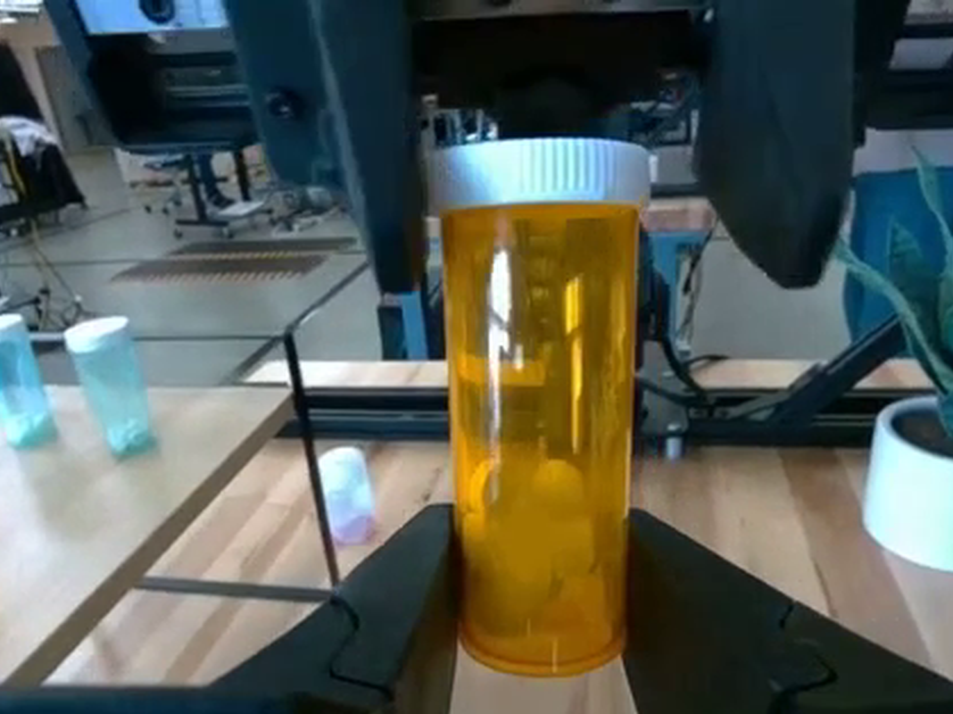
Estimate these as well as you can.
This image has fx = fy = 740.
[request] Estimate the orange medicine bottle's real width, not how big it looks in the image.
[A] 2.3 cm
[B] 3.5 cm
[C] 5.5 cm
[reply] A
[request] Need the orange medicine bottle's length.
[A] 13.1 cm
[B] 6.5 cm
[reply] B
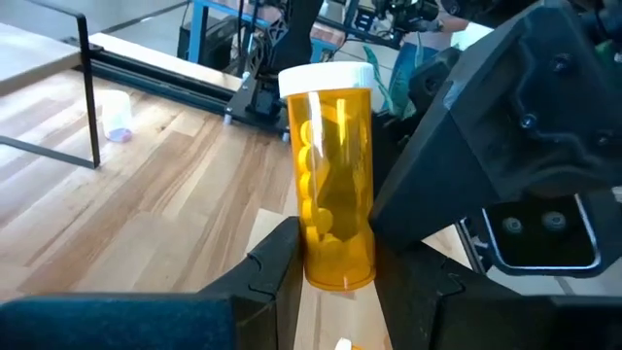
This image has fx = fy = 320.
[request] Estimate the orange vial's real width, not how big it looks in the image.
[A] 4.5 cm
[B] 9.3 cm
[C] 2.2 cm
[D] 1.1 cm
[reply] C
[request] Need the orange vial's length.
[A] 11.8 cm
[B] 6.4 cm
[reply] B
